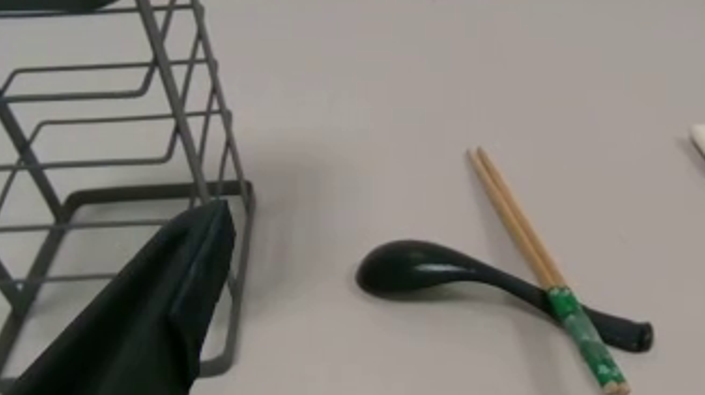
estimated depth of the point at (656,265) (inches):
16
the point at (413,325) distance from lens (inches):
15
estimated depth of the point at (102,84) (inches):
24
viewer distance to the point at (695,164) (inches):
19
